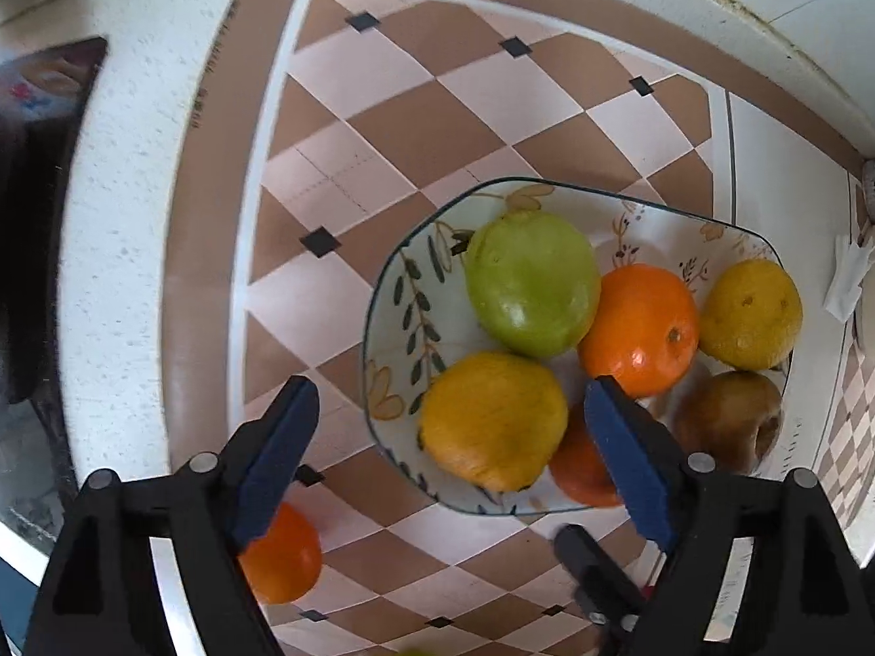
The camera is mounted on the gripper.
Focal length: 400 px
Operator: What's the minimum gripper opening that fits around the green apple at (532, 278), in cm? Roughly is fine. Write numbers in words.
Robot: five centimetres
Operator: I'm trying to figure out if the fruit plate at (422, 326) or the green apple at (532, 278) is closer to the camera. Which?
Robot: the green apple
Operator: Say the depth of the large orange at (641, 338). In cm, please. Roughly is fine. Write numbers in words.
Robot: fifteen centimetres
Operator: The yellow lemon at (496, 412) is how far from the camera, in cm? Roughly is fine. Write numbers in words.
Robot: thirteen centimetres
